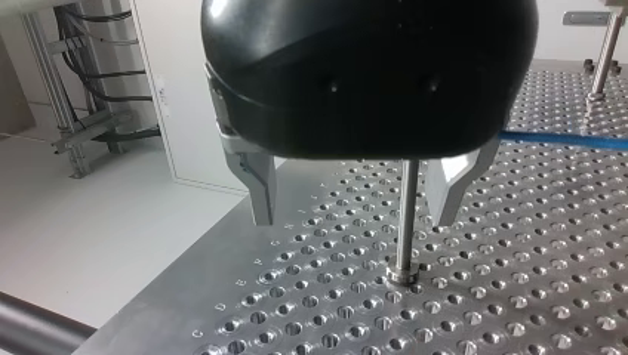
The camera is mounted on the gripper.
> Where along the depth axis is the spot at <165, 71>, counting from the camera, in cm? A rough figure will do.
151 centimeters
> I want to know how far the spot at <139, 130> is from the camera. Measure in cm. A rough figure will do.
199 centimeters
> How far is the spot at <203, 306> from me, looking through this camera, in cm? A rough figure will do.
24 centimeters
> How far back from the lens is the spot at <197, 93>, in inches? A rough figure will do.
59 inches
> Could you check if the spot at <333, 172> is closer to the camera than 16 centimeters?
No
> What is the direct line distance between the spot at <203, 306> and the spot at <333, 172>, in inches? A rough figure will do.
7 inches
